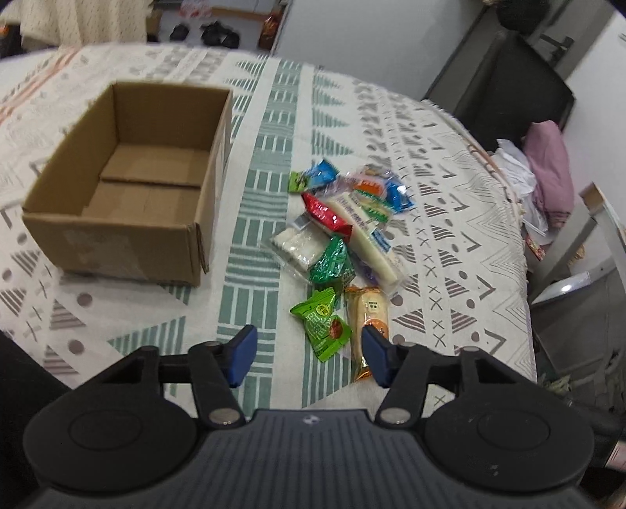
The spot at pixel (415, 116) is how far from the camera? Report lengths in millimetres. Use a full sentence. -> The distance between the lens and the spot at pixel (415, 116) is 585 millimetres.
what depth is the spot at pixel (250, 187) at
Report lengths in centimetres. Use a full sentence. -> From where the picture was taken, the spot at pixel (250, 187) is about 33.6 centimetres away.
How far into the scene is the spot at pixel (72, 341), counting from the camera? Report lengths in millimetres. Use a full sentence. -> The spot at pixel (72, 341) is at a depth of 190 millimetres.
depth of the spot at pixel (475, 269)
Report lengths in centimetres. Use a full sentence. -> The spot at pixel (475, 269) has a depth from the camera of 38.5 centimetres.
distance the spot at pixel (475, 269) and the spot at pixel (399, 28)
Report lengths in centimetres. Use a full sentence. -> The 3D distance between the spot at pixel (475, 269) and the spot at pixel (399, 28) comes to 145.8 centimetres.
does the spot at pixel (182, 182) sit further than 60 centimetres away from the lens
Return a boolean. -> False
